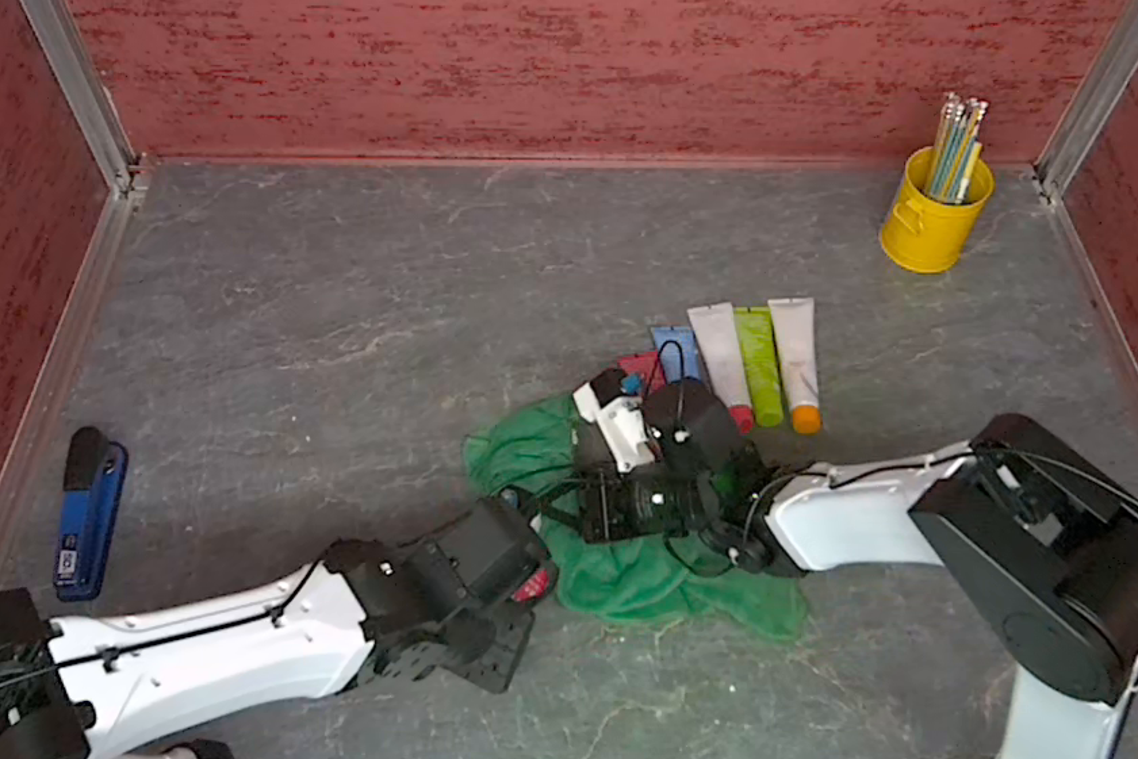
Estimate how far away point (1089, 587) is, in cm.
49.7
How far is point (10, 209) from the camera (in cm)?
102.4
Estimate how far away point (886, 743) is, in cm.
81.5
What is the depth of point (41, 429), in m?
1.04
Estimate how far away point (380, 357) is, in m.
1.05
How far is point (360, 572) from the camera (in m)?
0.61
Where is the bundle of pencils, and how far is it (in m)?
(958, 138), 1.059 m
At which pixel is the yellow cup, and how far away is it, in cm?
(923, 232), 108.1 cm
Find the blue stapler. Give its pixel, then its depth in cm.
(96, 467), 93.8 cm
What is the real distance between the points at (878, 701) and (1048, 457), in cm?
40.4
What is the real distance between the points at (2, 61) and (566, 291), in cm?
64.3
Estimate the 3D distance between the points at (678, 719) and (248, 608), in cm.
44.4
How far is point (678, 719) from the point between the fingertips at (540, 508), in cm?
21.4
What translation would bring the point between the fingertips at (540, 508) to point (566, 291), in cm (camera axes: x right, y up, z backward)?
2.9, 19.5, -20.4
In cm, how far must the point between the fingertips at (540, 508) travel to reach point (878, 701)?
33.4
